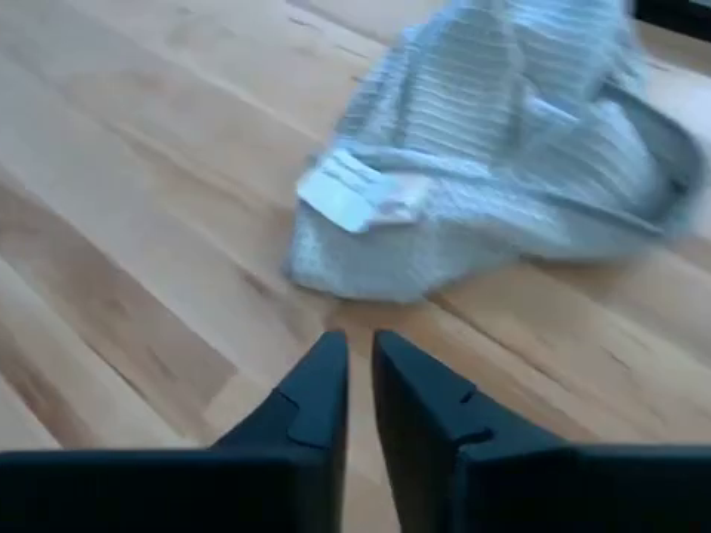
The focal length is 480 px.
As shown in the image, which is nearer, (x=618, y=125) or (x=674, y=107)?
(x=618, y=125)

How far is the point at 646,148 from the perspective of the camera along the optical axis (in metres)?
0.24

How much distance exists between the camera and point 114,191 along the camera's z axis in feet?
0.98

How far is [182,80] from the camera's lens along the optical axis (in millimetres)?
334

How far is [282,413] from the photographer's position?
6.6 cm

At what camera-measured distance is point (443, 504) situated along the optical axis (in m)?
0.06

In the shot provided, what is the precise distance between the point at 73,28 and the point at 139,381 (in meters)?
0.30

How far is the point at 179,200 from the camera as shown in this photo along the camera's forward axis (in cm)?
29.3

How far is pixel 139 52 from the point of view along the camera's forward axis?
13.78 inches

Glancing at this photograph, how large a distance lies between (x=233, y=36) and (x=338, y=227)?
0.20 metres

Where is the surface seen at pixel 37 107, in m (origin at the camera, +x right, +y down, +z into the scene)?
(-0.236, -0.118, 0.337)

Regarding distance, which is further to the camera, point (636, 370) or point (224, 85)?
point (224, 85)

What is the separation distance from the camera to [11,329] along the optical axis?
0.27 metres

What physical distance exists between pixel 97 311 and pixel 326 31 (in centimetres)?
24.3

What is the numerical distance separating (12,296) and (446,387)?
0.30 meters

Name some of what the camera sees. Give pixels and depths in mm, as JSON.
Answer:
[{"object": "white tag", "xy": [353, 190], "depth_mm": 252}]

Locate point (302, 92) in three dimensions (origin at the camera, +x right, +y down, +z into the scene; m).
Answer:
(-0.036, -0.116, 0.319)

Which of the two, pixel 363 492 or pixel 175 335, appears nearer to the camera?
pixel 363 492
